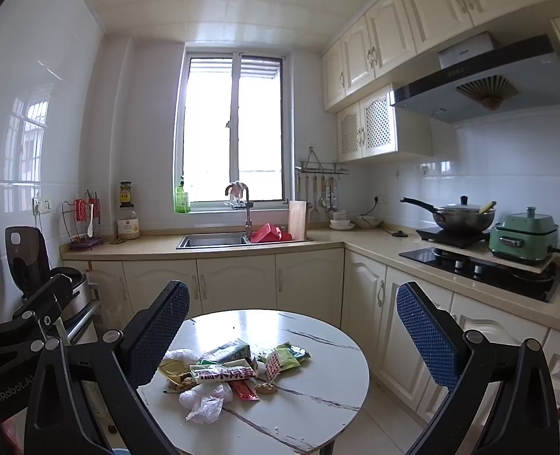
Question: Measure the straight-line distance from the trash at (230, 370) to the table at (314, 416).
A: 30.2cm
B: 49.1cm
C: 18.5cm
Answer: C

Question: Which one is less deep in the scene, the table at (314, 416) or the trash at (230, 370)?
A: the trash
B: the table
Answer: B

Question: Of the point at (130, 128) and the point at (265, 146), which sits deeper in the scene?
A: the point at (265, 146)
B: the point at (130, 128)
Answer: A

